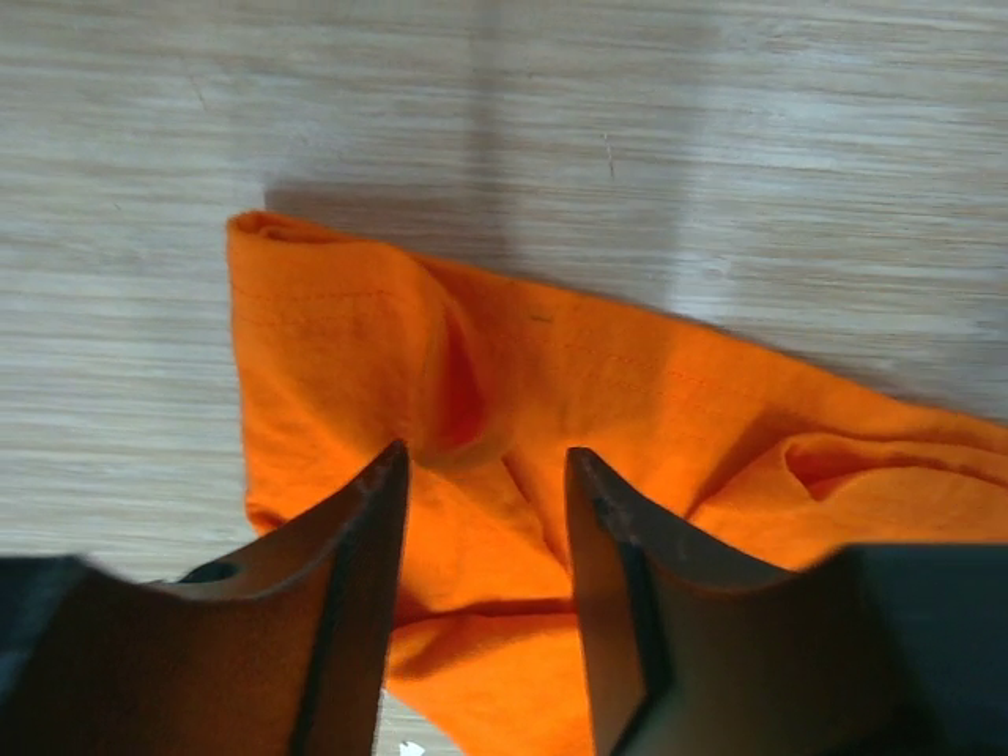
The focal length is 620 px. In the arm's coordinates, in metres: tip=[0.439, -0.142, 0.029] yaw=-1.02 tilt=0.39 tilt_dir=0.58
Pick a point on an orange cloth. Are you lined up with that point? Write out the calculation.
Orange cloth: pixel (369, 342)
Going straight down, the gripper lands at: (491, 452)
Gap right in the picture ≈ -0.027 m
Gap up in the picture ≈ 0.029 m
Picture right, in the arm's axes = (cos(yaw), sin(yaw)) = (cos(-1.02), sin(-1.02)) = (0.523, -0.852)
Picture up, in the arm's axes = (-sin(yaw), cos(yaw)) = (0.852, 0.523)
Move = gap right * picture right + gap up * picture up = -0.027 * (0.523, -0.852) + 0.029 * (0.852, 0.523) = (0.011, 0.038) m
New position = tip + move = (0.439, -0.142) + (0.011, 0.038) = (0.450, -0.104) m
Length of the move = sqrt(0.011^2 + 0.038^2) = 0.040 m
Lined up (within 0.02 m)? 0.040 >= 0.02, so no
